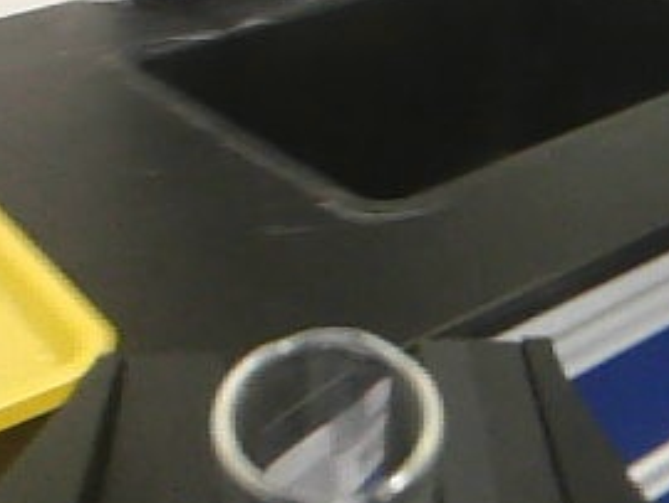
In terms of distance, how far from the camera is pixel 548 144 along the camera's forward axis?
0.919 meters

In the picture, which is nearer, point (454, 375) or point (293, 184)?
point (454, 375)

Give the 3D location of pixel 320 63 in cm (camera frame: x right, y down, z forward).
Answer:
(-1.4, -19.7, 127.0)

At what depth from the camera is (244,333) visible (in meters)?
0.724

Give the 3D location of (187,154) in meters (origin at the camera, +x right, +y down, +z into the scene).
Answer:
(-0.115, -0.075, 0.949)

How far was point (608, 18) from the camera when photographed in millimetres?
1288

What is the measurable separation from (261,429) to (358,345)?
13mm

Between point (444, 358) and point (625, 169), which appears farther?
point (625, 169)

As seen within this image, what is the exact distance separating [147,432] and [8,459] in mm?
553

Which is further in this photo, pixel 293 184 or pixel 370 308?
pixel 293 184

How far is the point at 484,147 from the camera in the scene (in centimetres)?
145.2

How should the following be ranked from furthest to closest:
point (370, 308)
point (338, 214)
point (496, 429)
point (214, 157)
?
1. point (214, 157)
2. point (338, 214)
3. point (370, 308)
4. point (496, 429)

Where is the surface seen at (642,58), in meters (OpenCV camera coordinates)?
(0.322, -0.202, 1.269)

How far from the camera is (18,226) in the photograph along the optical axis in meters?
0.862

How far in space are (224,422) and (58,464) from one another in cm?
1.4

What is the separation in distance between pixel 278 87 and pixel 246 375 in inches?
45.46

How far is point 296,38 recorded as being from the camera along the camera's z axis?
4.072 feet

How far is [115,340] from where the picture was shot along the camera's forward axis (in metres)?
0.729

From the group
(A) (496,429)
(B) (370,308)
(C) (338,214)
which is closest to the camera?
(A) (496,429)

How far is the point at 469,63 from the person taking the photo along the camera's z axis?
1.395m

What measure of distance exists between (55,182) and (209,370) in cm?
83.0

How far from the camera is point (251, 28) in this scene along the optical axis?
1206 millimetres
